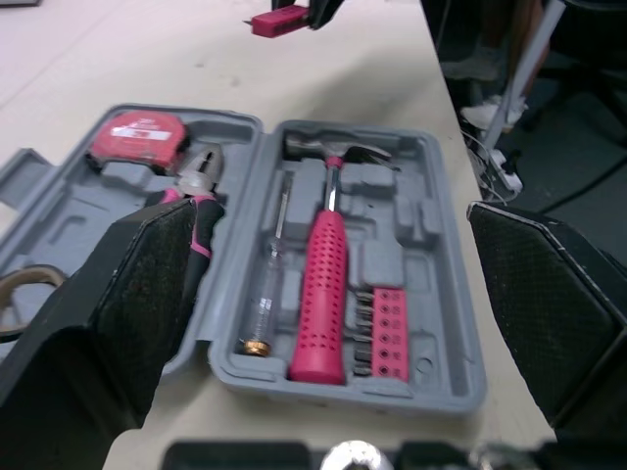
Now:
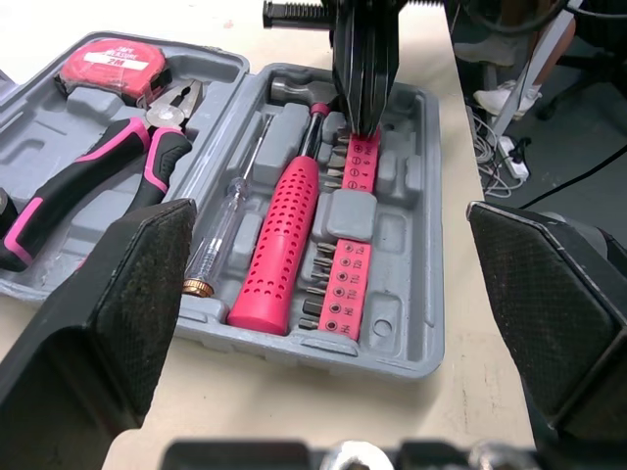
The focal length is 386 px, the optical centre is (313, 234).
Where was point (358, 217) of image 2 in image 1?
[388, 265]
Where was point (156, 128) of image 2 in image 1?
[190, 197]
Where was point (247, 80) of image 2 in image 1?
[263, 140]
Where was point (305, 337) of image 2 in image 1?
[363, 385]
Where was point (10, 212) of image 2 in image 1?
hidden
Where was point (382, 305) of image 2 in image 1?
[420, 344]
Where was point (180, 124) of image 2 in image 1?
[211, 190]
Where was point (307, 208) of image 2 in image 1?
[341, 260]
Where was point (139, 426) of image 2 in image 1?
on the gripper
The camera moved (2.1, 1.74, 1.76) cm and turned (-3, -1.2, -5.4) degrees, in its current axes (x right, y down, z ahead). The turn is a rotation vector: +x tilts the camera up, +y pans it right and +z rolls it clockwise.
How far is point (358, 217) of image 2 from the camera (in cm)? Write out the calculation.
Match in image 1: (388, 265)
Lens distortion: small
With the camera's turn undone = (388, 265) rotated by (3, 1.2, 5.4) degrees = (394, 252)
Shift in x = 394 - 358 = 36 px
Pixels from centre = 394 - 313 = 81 px
Depth = (focal length * move right - pixels from centre * move ahead) / shift = (386 * 2.1 - 81 * 1.76) / 36 = (810.6 - 142.56) / 36 = 668.04 / 36 = 18.6 cm
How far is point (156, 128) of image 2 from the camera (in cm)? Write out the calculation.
Match in image 1: (190, 197)
Lens distortion: small
With the camera's turn undone = (190, 197) rotated by (3, 1.2, 5.4) degrees = (203, 166)
Shift in x = 203 - 156 = 47 px
Pixels from centre = 203 - 313 = -110 px
Depth = (focal length * move right - pixels from centre * move ahead) / shift = (386 * 2.1 - (-110) * 1.76) / 47 = (810.6 - (-193.6)) / 47 = 1004.2 / 47 = 21.4 cm
